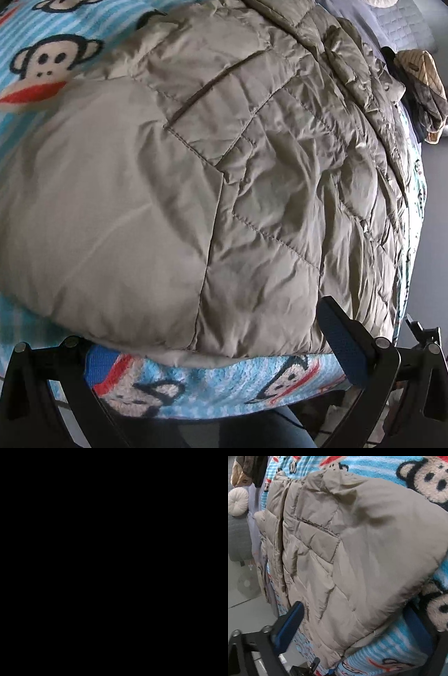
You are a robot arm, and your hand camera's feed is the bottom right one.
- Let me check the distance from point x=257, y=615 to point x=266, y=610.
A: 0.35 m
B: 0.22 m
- B
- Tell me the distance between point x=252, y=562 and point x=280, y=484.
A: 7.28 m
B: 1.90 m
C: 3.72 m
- B
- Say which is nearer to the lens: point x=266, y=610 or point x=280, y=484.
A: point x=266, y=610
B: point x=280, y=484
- B
